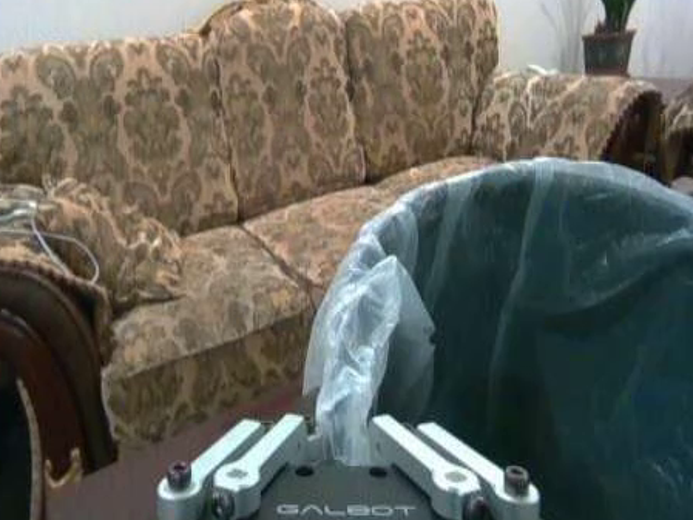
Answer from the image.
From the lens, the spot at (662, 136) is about 1.91 m away.
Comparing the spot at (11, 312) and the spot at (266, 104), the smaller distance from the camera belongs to the spot at (11, 312).
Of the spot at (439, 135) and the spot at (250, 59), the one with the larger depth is the spot at (439, 135).
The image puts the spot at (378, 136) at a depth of 2.09 m.
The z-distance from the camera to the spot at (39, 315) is 1.04 m.
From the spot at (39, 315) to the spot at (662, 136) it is 2.06 m.
